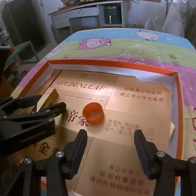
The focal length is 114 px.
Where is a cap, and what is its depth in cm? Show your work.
Pixel: (93, 113)
Edge pixels: (89, 103), (97, 124)
Size in pixels = sqrt((97 - 89)^2 + (124 - 103)^2) = 22 px
True size: about 3.3 cm
Depth = focal length * true size / size in pixels = 114 * 3.3 / 22 = 17.1 cm
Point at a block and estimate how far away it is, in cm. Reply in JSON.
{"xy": [53, 95], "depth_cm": 19.6}
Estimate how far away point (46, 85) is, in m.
0.23
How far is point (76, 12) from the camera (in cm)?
118.7
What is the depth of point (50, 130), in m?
0.12
